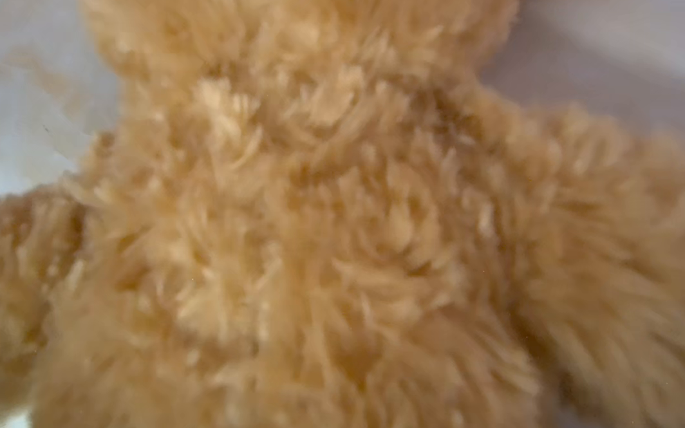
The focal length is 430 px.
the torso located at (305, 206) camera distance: 6.3 centimetres.
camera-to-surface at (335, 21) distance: 6.3 centimetres.
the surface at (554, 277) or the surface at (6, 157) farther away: The surface at (6, 157).
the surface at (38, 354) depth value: 7.5 centimetres.
